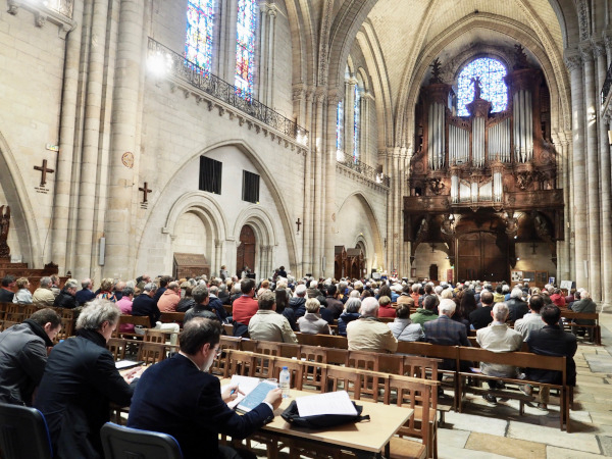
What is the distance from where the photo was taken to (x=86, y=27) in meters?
10.4

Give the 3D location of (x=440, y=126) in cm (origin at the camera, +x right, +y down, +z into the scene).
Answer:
(786, -600, 2731)

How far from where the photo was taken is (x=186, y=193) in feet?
43.8

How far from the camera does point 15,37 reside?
30.5 ft

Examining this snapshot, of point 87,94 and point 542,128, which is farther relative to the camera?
point 542,128

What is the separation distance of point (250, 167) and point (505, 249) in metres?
15.7

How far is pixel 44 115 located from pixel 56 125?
33 cm

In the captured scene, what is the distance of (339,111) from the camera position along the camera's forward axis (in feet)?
78.0

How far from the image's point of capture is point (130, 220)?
10.8 metres

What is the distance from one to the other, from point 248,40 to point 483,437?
1597 cm

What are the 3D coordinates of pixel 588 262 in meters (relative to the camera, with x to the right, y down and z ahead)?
(9.32, 1.10, 15.41)

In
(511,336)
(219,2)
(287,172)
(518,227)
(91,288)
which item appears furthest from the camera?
(518,227)

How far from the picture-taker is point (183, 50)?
1363 cm

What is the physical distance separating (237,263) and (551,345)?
12.4 metres

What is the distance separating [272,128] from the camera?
1688cm

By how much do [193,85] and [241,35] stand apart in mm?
4486

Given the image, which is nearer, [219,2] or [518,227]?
[219,2]

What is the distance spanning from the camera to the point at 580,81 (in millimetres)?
15875

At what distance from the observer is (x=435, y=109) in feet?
90.3

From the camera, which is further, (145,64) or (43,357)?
(145,64)

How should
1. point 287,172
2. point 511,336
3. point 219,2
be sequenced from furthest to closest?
point 287,172 > point 219,2 > point 511,336

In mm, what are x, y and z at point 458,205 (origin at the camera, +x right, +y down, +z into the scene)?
(8215, -1291, 25125)

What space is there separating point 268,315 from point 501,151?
23.7 metres
